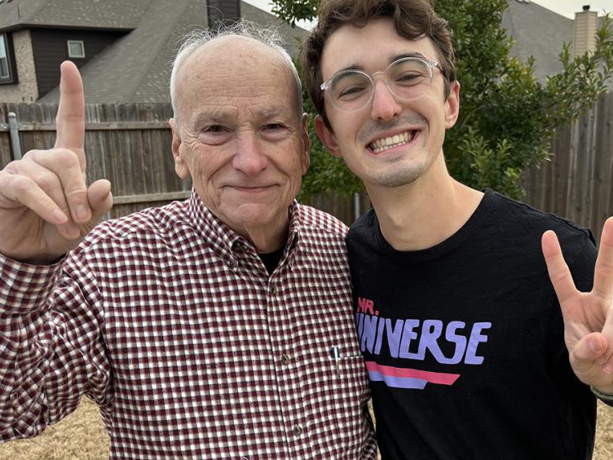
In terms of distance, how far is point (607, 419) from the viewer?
3905mm

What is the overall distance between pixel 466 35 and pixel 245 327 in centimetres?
232

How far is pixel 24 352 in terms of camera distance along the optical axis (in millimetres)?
1221

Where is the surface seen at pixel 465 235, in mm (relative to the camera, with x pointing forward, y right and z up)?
(1546, 432, -15)

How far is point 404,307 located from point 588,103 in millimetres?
2457

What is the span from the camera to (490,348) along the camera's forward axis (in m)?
1.44

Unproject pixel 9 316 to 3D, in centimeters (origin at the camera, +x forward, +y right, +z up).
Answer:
(118, -60, -17)

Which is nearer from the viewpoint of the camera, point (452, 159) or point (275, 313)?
point (275, 313)

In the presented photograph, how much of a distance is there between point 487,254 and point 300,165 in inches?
22.9

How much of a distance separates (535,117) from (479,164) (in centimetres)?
66

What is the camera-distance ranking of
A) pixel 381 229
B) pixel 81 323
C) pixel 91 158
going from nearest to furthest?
pixel 81 323
pixel 381 229
pixel 91 158

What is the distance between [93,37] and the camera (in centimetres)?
1595

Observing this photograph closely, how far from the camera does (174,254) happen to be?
158 centimetres

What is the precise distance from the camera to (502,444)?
1438mm

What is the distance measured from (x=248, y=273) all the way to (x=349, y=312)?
0.36m

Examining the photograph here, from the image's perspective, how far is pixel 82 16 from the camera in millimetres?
15745

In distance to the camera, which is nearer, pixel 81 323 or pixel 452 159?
pixel 81 323

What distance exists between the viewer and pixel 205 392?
1.46 meters

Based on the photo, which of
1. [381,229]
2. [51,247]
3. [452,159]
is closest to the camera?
[51,247]

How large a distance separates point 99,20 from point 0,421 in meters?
16.5

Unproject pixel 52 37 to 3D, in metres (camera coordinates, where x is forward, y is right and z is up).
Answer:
(15.64, -6.82, 5.16)

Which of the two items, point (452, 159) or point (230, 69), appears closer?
point (230, 69)

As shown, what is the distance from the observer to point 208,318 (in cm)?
152
